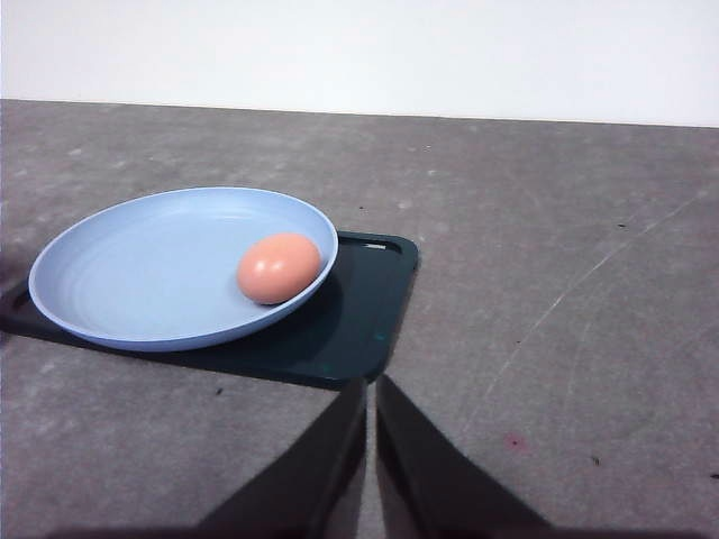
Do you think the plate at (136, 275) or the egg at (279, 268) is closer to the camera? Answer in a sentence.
The nearer one is the egg.

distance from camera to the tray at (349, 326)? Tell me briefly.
Looks like 32.0 centimetres.

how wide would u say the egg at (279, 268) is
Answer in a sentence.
It's about 5.6 centimetres across.

